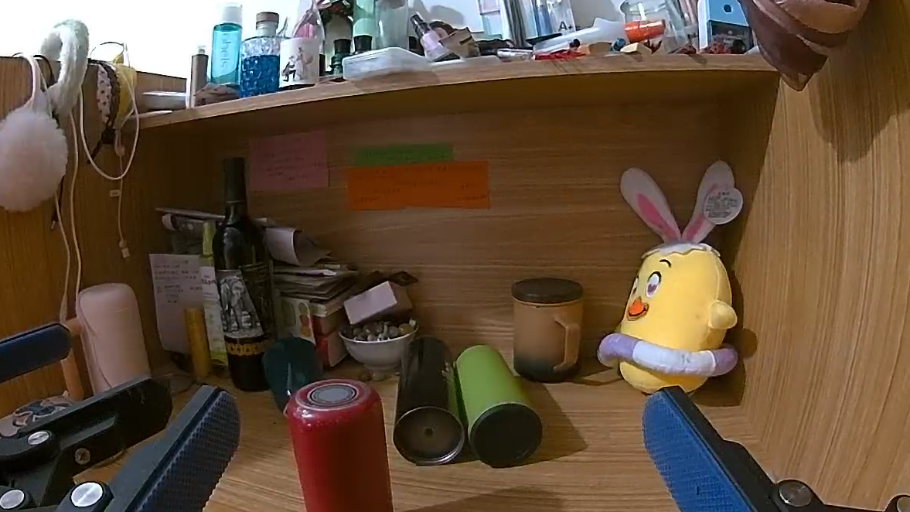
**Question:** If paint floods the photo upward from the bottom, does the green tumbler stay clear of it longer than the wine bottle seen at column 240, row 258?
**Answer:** No.

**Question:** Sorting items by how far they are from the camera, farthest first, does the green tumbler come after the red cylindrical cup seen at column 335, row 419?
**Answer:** No.

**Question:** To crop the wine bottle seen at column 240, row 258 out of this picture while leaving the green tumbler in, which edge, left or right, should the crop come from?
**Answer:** Left.

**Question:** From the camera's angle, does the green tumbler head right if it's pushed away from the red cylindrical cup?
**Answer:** Yes.

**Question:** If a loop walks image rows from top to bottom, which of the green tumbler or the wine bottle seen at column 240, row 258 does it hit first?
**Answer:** The wine bottle.

